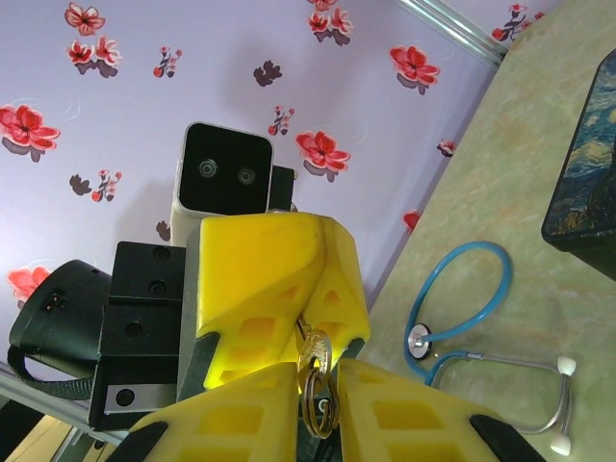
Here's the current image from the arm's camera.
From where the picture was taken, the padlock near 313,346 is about 0.09 m away.
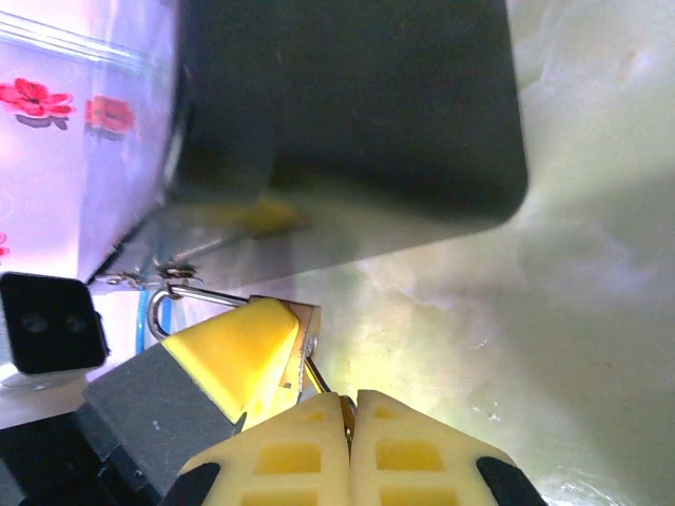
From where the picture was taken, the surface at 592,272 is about 0.09 m away.
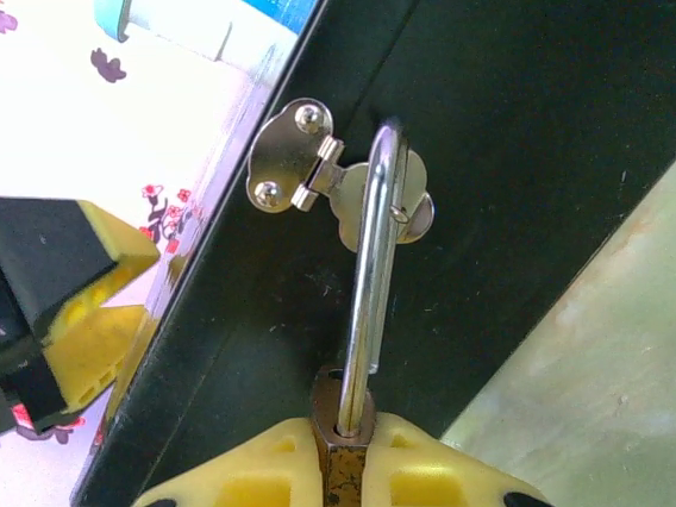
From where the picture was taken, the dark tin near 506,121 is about 0.10 m away.
